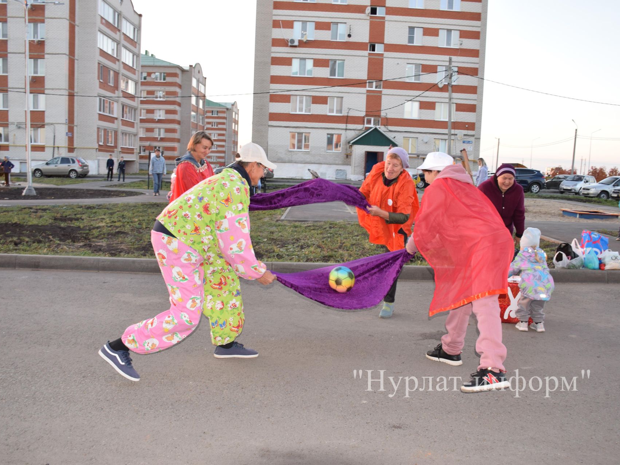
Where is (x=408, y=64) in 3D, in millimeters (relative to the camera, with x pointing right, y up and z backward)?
(8683, 14812, -47333)

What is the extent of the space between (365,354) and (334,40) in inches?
1794

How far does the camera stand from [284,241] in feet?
37.5

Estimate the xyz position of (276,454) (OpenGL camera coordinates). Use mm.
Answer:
(-202, -1329, -3219)

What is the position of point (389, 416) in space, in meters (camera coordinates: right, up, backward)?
(0.56, -1.30, -3.79)

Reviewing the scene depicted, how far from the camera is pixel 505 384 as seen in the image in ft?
13.9

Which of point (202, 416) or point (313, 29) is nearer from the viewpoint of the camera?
point (202, 416)

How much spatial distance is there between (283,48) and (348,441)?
46687 mm

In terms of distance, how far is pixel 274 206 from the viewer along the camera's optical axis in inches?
216

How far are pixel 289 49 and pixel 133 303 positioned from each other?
4336 centimetres

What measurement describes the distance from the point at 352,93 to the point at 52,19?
1060 inches

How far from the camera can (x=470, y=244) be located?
4.39m

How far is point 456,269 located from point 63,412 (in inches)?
124

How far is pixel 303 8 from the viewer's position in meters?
46.4

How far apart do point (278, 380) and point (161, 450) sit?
1.35 meters

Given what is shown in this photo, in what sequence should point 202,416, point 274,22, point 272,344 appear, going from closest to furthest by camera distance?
point 202,416
point 272,344
point 274,22

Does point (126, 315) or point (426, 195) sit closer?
point (426, 195)

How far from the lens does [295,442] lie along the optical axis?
3.38 metres

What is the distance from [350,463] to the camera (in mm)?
3131

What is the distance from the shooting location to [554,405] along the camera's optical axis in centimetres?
407

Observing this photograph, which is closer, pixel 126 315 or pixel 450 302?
pixel 450 302

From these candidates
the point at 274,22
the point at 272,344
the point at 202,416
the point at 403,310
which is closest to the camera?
the point at 202,416

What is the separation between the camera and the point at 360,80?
47.2 metres
